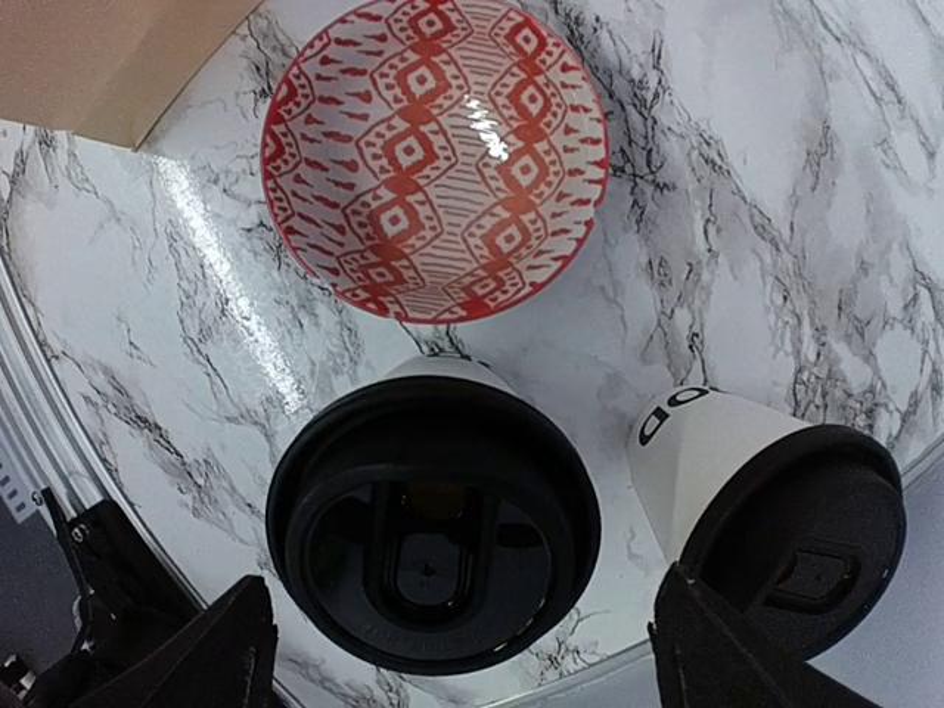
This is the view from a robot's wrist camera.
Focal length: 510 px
A card covers exactly one half of the image, right or left. Which half must it be if the part of the brown paper bag at pixel (93,67) is showing?

right

Which edge of the image, left or right, is the gripper closer to than the takeout coffee cup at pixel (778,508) is?

left

Splitting the image down the middle and listing items per half, on which half's list, right or left, does the takeout coffee cup not appear?

left

